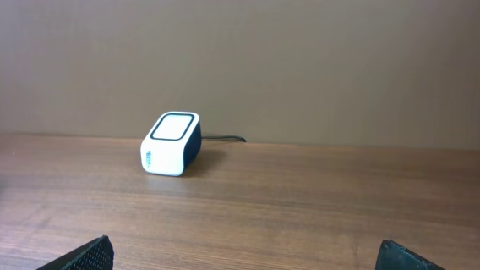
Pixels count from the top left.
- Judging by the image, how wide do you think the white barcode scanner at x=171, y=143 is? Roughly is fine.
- It's about 11 centimeters across.
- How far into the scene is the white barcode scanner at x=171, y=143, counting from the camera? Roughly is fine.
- I'd say 50 centimeters.
